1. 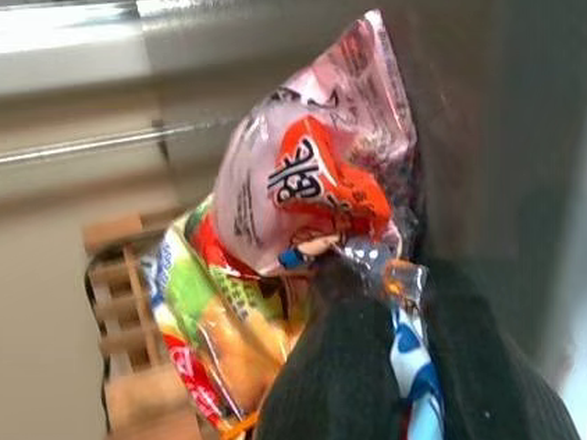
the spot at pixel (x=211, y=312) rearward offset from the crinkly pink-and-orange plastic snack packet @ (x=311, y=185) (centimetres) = 3.2
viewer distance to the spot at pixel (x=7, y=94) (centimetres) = 44.3
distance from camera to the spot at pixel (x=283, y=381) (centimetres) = 6.9
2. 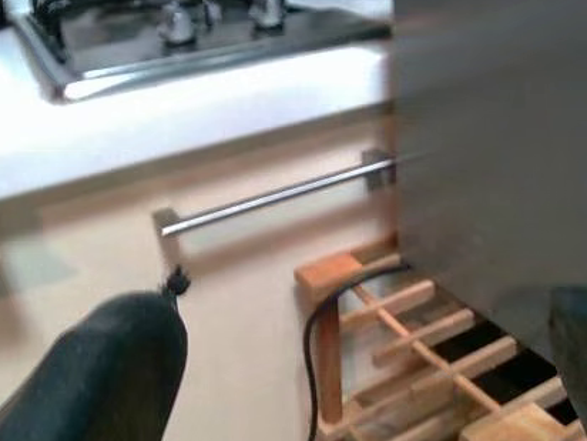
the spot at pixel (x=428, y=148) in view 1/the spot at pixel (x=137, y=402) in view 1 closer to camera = spot at pixel (x=428, y=148) in view 1
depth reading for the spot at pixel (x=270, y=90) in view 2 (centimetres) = 41.3
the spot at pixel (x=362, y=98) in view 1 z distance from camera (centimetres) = 9.5
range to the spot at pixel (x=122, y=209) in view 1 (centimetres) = 52.6
